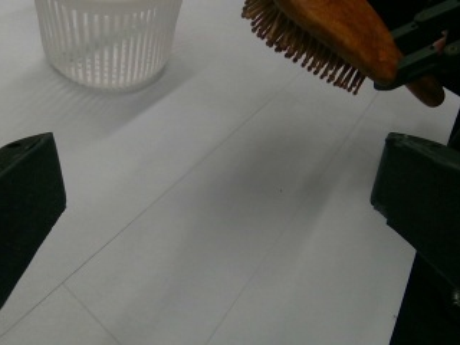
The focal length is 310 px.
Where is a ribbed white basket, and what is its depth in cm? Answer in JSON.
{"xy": [105, 36], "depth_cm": 24.1}
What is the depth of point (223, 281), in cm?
22.4
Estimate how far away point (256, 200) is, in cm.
27.0
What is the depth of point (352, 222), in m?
0.286
